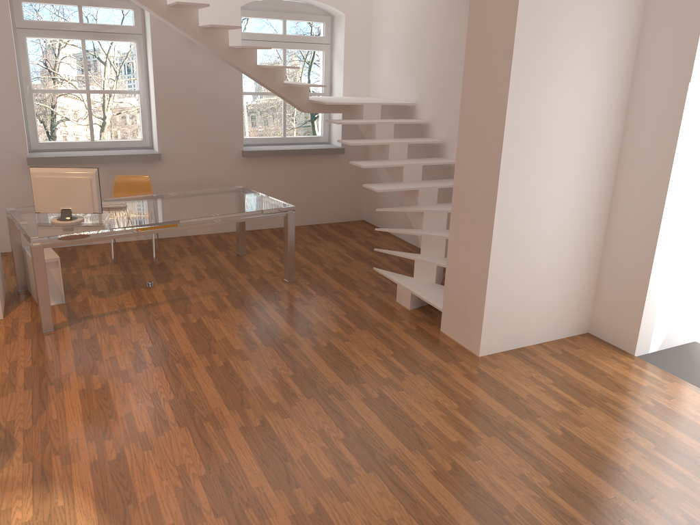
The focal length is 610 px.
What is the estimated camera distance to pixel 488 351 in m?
4.52

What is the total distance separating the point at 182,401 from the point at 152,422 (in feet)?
0.85

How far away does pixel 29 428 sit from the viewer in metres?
3.44

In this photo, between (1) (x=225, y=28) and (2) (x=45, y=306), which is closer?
(2) (x=45, y=306)

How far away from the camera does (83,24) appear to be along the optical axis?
6.43 metres

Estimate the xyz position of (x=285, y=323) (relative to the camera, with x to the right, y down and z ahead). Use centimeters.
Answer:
(-53, 50, 494)

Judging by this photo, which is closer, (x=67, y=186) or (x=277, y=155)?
(x=67, y=186)

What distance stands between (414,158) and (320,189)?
73.8 inches

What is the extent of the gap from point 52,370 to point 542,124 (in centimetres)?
370

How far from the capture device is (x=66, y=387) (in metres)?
3.88

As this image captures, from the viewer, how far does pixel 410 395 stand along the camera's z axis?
3931 mm

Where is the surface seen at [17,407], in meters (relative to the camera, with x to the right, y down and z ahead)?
(-1.99, 0.87, 3.64)

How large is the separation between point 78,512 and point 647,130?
4236 millimetres

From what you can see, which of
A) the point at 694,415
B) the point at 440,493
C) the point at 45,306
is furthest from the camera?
the point at 45,306

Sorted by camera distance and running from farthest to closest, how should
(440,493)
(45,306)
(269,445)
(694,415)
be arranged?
1. (45,306)
2. (694,415)
3. (269,445)
4. (440,493)

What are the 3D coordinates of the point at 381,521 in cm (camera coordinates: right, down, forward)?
(15, 121, 284)

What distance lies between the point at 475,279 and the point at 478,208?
20.7 inches

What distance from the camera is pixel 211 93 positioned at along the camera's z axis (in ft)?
22.7

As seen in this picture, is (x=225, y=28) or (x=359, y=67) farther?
(x=359, y=67)

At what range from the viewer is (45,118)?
809cm

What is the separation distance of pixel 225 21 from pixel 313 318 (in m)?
3.74

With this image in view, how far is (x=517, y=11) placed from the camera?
3756 millimetres

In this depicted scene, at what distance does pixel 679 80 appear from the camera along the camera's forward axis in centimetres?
404
